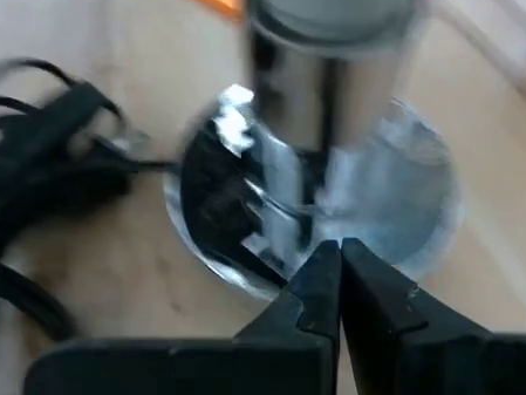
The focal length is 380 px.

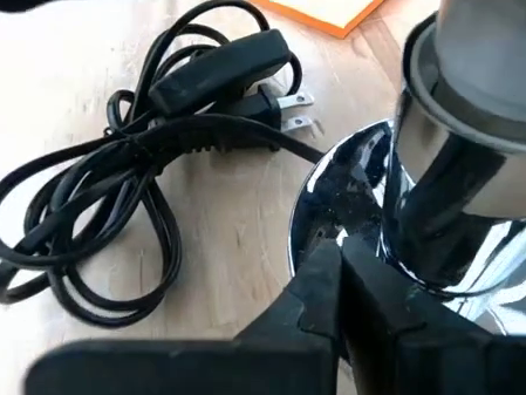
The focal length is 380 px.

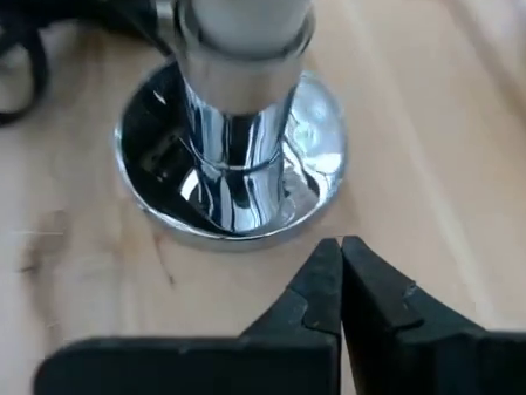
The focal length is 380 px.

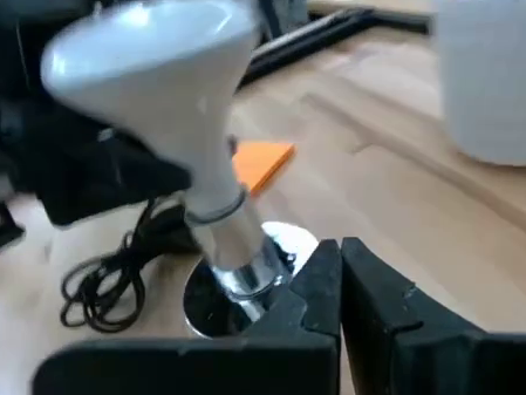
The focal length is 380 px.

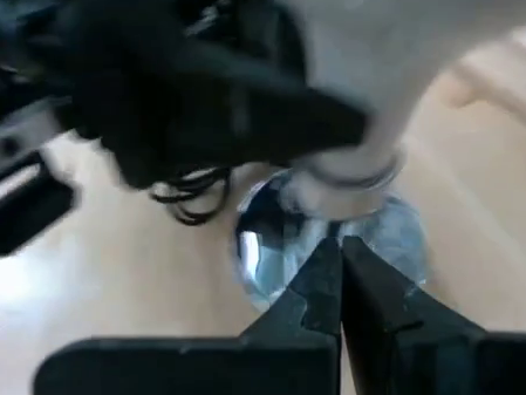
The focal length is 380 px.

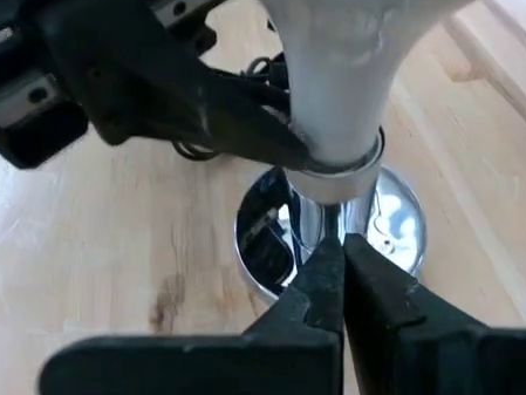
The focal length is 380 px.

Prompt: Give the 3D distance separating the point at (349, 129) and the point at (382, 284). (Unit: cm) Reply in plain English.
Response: They're about 5.4 cm apart.

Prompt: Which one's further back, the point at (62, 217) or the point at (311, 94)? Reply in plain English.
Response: The farther one is the point at (62, 217).

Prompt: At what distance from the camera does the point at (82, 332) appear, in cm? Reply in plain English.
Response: 19.4 cm or so.

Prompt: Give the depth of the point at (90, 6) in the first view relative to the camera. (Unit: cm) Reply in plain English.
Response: It's roughly 25.8 cm from the lens.

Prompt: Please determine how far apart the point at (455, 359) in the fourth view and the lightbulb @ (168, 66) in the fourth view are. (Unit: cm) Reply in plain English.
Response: The distance is about 13.6 cm.

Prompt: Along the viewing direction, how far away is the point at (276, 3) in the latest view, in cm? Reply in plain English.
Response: It's 8.6 cm away.

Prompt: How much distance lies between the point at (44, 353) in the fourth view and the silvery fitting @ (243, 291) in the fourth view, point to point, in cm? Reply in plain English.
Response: Roughly 18.0 cm.

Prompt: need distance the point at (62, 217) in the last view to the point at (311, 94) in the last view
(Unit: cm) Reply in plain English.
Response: Somewhere around 19.3 cm.

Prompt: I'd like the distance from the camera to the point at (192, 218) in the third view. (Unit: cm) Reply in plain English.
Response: Looks like 15.3 cm.

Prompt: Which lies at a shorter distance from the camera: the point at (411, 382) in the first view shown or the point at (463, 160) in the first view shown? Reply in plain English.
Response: It looks like the point at (411, 382) in the first view shown is nearer.

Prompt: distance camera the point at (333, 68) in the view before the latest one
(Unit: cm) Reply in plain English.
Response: Roughly 9.4 cm from the viewpoint.

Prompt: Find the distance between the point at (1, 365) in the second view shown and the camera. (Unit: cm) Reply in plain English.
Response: About 13.2 cm.

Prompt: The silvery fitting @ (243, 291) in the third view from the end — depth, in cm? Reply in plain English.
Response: Estimated at 23.1 cm.

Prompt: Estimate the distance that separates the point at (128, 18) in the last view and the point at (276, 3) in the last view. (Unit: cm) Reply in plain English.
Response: About 5.0 cm.

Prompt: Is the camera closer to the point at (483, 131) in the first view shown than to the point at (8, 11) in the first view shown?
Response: yes

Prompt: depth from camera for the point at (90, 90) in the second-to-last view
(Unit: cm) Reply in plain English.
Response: Approximately 10.2 cm.

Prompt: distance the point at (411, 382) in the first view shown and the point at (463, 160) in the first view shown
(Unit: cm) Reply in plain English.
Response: They're about 14.5 cm apart.

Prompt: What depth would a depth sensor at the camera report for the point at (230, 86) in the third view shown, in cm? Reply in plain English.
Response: The depth is 10.5 cm.

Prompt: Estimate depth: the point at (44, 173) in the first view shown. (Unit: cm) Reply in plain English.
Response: Somewhere near 16.0 cm.

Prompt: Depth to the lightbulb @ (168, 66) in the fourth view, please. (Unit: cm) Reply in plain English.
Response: It's 14.4 cm away.

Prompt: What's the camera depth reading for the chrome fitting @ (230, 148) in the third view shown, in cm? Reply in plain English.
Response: Depth: 13.3 cm.

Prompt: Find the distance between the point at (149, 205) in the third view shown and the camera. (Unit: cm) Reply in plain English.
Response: Around 15.3 cm.

